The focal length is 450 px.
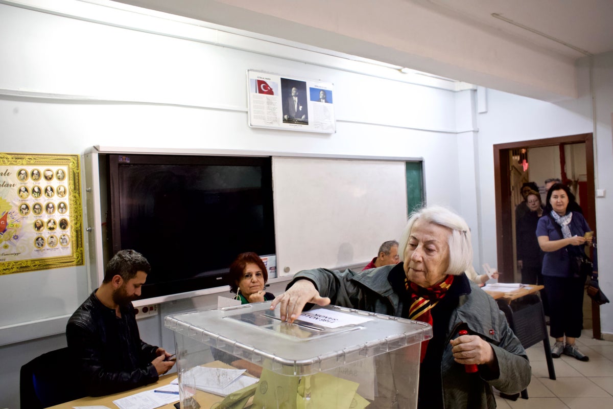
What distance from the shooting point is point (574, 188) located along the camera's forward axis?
6.70m

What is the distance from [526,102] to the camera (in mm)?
5480

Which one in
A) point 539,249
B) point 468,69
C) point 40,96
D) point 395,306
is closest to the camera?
point 395,306

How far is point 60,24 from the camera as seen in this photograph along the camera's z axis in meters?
2.99

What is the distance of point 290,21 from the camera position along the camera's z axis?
2.59 meters

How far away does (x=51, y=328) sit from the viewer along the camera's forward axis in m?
2.89

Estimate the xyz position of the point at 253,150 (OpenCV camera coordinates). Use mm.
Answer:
(-467, -476, 3904)

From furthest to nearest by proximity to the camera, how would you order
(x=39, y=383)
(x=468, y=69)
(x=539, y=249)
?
(x=539, y=249)
(x=468, y=69)
(x=39, y=383)

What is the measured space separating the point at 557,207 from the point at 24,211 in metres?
4.73

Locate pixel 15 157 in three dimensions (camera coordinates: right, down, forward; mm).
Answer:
(-1838, -298, 2820)

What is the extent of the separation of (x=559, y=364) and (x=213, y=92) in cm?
410

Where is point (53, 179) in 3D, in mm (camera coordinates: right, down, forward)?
(-1673, -164, 2951)

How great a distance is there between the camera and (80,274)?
10.0ft

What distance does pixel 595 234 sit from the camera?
5004 mm

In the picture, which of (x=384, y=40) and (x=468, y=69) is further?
(x=468, y=69)

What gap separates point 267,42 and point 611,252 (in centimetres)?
428

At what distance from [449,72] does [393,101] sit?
1.43 metres

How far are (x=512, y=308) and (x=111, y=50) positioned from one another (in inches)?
152

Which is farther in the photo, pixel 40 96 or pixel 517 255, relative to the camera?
pixel 517 255

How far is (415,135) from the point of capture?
17.8 feet

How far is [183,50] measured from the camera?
3.55 metres

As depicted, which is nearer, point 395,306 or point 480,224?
point 395,306

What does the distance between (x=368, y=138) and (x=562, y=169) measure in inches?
98.9
